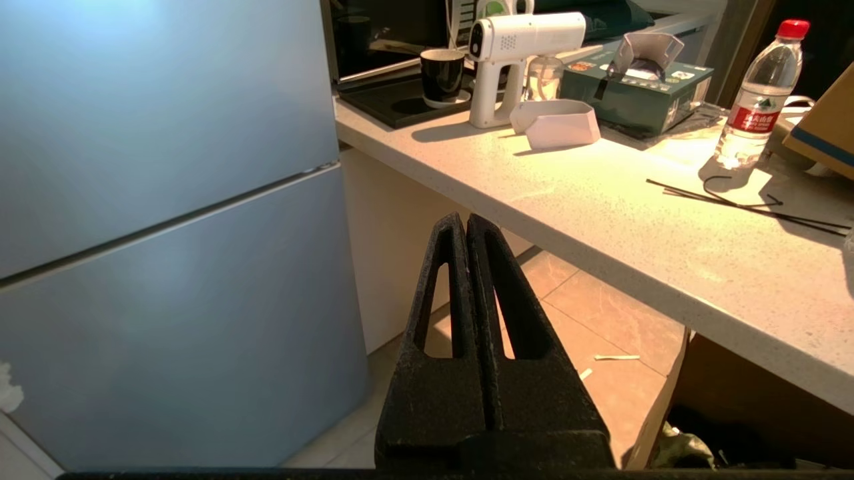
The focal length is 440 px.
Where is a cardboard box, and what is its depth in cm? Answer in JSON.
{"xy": [642, 102], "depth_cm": 77.6}
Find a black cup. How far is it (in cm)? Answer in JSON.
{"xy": [440, 61], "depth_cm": 85.8}
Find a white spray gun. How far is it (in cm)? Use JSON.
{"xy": [511, 37], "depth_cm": 75.1}
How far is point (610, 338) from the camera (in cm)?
150.6
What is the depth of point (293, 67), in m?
0.699
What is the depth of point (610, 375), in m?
1.387
